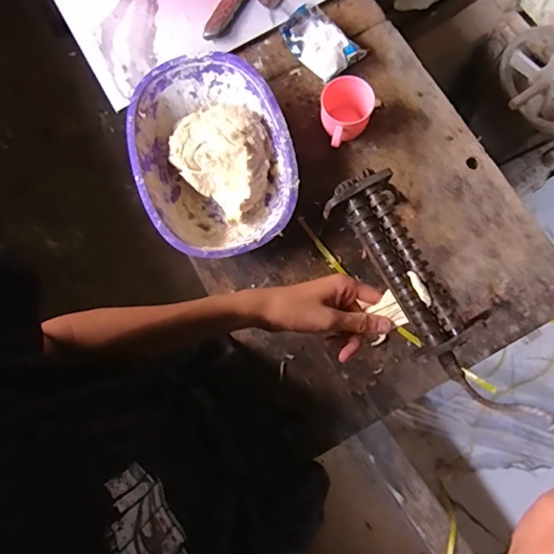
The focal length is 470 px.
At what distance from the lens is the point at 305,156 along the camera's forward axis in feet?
2.33

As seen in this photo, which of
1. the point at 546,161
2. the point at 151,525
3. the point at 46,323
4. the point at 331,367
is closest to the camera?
the point at 151,525

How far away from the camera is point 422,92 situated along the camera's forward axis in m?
0.73

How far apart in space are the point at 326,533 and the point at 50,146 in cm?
160.2

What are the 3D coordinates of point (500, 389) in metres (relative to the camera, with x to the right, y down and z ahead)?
(0.717, 0.362, 1.492)

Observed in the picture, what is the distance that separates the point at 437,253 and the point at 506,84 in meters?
0.53

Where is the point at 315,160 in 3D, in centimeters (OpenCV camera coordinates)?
(5.9, -17.8, 71.1)

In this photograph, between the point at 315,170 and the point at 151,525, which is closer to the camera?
the point at 151,525

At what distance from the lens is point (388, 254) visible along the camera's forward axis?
0.43 meters

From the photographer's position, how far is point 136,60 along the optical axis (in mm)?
756

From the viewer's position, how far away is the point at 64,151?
1.70 meters

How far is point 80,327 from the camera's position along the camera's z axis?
0.46 m

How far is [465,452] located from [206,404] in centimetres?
121.3

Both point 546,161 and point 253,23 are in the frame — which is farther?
point 546,161

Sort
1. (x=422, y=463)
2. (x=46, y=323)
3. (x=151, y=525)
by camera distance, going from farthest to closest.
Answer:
1. (x=422, y=463)
2. (x=46, y=323)
3. (x=151, y=525)

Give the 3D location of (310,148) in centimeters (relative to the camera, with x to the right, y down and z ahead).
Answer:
(5.2, -19.8, 71.5)

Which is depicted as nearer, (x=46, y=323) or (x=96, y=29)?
(x=46, y=323)

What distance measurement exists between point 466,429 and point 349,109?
3.838 feet

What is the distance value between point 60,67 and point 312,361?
1.64 meters

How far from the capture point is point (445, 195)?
2.275ft

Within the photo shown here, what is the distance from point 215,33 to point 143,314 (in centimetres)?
50.8

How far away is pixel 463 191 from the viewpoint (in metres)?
0.70

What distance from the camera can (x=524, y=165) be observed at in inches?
44.08
